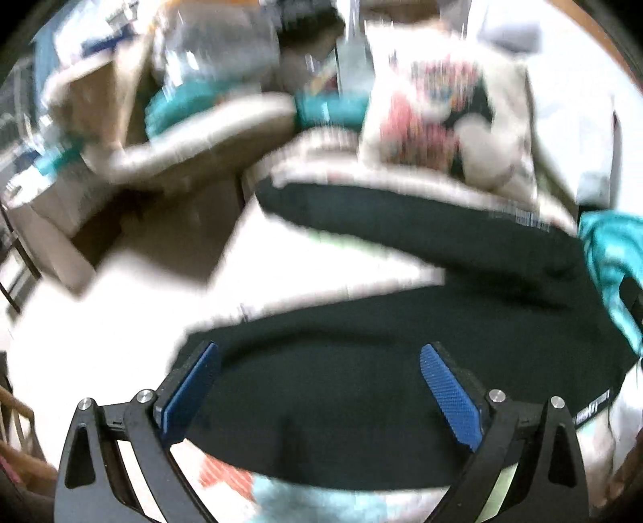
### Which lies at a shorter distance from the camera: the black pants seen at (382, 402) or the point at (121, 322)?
That would be the black pants seen at (382, 402).

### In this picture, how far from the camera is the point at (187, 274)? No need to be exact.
It's about 71 cm away.

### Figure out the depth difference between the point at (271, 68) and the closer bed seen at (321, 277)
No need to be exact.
Around 29 cm, I think.

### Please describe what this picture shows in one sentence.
A dark garment lies spread across a patterned cover in a cluttered room, with a printed cushion and other items behind it and two gripper fingers with blue pads in the foreground.

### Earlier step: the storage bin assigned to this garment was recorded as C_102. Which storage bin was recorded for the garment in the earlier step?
The garment was assigned to storage bin C_102.

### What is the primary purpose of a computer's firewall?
Filtering network traffic

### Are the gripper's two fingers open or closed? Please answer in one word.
Open

